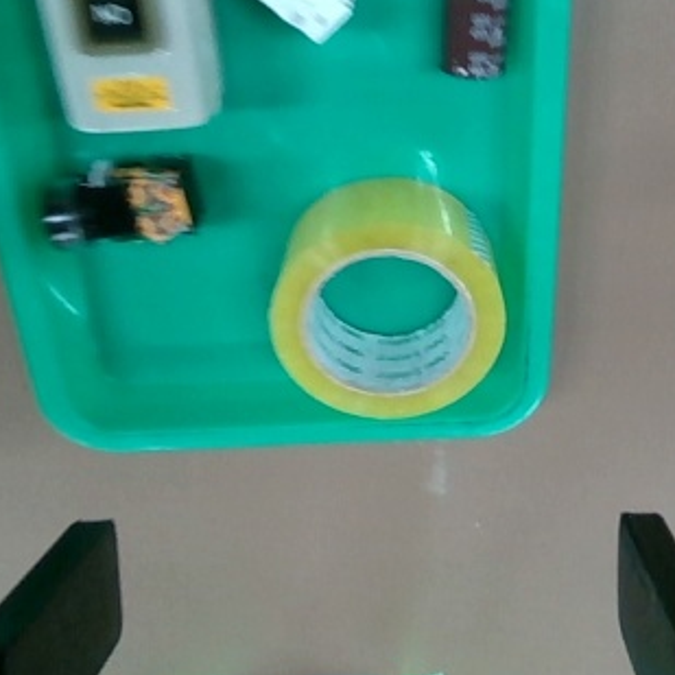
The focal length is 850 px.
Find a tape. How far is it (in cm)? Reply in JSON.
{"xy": [363, 372], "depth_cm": 42.6}
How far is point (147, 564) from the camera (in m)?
0.524
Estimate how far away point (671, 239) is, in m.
0.440
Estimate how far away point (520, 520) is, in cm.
52.3
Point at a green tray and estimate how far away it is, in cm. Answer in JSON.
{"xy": [145, 335], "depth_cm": 45.0}
